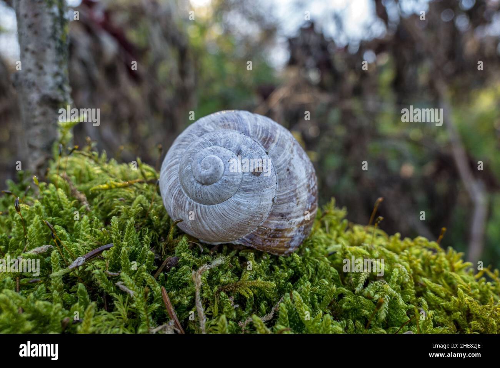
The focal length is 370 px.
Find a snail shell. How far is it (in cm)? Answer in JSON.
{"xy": [241, 183], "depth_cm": 8.9}
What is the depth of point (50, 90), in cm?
11.3
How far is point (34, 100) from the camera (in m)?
0.113
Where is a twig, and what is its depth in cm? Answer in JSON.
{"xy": [197, 289], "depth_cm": 8.2}
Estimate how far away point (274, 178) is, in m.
0.092
